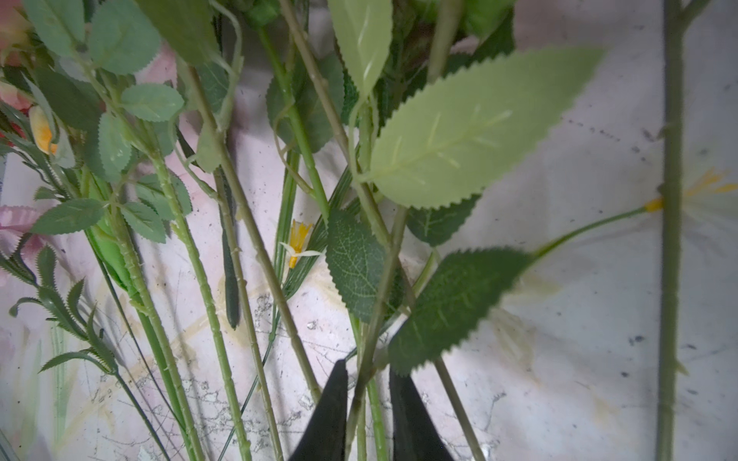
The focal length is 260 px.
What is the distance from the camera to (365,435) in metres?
0.135

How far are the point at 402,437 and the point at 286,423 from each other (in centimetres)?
11.8

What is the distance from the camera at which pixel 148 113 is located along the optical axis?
140 millimetres

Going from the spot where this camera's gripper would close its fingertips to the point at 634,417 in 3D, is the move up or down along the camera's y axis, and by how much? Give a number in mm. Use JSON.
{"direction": "down", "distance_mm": 19}

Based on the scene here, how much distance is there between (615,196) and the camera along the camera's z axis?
102 mm

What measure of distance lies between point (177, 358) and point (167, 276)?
0.056 meters

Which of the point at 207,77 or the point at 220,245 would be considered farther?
the point at 220,245

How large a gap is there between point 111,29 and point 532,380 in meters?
0.256

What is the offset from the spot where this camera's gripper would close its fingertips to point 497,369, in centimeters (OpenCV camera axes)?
(5.9, 1.0, 2.1)

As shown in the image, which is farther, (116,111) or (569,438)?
(116,111)

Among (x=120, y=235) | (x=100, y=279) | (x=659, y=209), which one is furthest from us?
(x=100, y=279)

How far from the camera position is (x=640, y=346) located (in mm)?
99

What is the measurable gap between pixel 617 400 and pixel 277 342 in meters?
0.162

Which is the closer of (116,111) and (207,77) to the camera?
(207,77)

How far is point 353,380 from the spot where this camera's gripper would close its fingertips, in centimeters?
5.1

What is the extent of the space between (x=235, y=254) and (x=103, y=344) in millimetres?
160

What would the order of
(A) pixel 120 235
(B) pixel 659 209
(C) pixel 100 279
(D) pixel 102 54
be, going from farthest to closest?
(C) pixel 100 279, (A) pixel 120 235, (D) pixel 102 54, (B) pixel 659 209

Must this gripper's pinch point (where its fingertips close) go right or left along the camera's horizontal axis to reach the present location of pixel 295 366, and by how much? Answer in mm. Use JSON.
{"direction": "left", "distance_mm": 42}

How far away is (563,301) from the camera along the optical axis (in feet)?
0.353

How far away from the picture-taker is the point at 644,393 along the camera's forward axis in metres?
0.099

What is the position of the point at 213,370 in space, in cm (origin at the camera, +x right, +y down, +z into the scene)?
(-10.3, 9.2, 17.5)

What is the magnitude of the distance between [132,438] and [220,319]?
137 mm

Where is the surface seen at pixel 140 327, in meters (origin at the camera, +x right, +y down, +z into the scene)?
(-0.175, 0.074, 0.201)

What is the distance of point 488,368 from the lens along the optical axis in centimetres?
11.7

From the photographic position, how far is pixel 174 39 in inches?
3.39

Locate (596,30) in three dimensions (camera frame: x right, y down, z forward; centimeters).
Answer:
(9.3, -7.3, 10.3)

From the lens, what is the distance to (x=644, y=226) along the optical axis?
0.099 metres
